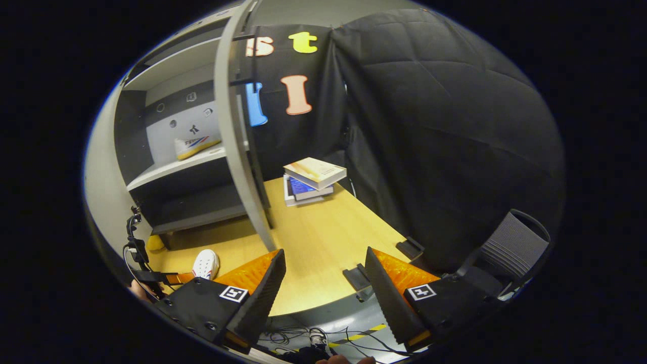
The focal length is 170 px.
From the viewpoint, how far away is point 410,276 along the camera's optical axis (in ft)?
0.273

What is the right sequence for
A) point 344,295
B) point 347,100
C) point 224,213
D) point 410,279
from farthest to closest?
point 347,100 → point 224,213 → point 344,295 → point 410,279

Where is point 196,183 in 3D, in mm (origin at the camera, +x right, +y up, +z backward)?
(-580, 10, -561)

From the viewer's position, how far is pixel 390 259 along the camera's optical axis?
0.370ft

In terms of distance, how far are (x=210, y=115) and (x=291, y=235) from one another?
0.638 metres

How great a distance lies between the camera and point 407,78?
470mm

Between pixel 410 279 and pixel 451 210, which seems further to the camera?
pixel 451 210

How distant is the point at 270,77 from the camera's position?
26.47 inches

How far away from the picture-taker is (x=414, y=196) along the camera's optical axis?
2.320 feet

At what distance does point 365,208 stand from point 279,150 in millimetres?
612

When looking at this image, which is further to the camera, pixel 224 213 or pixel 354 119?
pixel 354 119

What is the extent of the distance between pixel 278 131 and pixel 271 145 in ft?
0.317

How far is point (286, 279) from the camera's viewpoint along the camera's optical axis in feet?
1.130

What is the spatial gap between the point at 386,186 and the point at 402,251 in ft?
1.822

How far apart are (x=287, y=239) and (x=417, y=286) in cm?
46.8

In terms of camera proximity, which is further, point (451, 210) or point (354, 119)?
point (354, 119)

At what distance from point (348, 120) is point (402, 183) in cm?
56.4

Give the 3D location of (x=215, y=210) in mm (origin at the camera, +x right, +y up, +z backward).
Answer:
(-365, -94, -444)

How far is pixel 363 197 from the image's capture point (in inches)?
40.72

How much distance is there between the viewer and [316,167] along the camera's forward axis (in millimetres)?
727

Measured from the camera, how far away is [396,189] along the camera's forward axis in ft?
2.640

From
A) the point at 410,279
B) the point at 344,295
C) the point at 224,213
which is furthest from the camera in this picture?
the point at 224,213

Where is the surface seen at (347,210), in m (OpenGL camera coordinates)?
(0.087, -0.106, -0.594)
